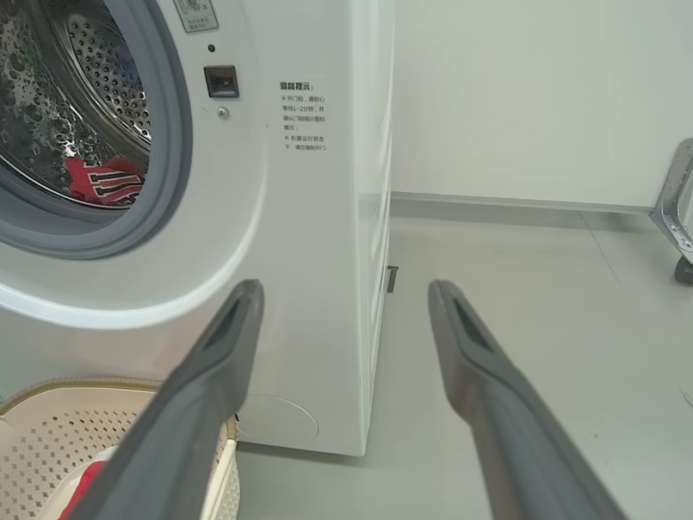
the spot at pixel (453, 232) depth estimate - 0.953 m.
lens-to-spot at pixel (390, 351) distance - 0.678 m.
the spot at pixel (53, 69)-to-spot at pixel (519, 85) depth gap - 0.179 m.
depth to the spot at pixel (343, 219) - 0.305 m.
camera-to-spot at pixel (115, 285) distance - 0.404 m.
